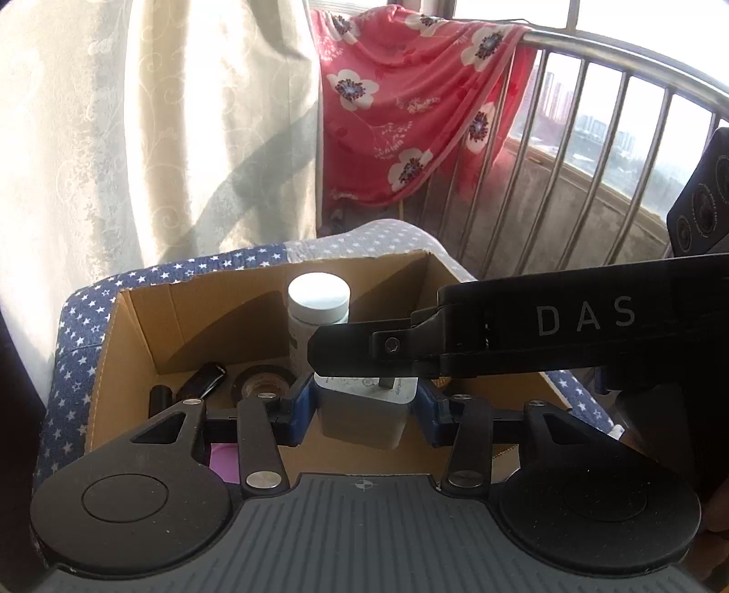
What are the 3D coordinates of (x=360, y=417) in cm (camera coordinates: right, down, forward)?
(-0.1, 3.9, 12.0)

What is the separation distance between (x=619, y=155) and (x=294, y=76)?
908 mm

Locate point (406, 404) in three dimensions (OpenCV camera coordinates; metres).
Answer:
(0.014, 0.033, 0.113)

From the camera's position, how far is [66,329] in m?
0.318

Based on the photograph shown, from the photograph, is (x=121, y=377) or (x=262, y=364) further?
(x=262, y=364)

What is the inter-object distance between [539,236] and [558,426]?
1085mm

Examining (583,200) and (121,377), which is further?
(583,200)

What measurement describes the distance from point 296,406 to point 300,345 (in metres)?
0.165

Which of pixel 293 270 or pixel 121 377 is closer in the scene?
pixel 121 377

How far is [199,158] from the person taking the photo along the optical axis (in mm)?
721

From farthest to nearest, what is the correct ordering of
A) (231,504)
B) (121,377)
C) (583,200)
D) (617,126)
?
(583,200), (617,126), (121,377), (231,504)

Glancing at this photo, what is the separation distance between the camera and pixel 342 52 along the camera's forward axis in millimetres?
1086

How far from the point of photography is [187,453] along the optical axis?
66 millimetres

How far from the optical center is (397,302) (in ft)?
1.129

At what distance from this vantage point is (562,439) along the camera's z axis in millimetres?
76

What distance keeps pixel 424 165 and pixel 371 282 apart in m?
0.979

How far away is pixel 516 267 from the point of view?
111.2cm

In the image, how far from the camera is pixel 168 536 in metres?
0.043

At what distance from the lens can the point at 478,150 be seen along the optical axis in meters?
1.090

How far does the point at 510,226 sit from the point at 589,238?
0.312m

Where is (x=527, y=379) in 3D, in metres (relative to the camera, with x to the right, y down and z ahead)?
(0.115, 0.051, 0.222)

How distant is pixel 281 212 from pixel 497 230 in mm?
738

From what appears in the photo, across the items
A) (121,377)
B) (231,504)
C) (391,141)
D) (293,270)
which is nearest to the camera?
(231,504)
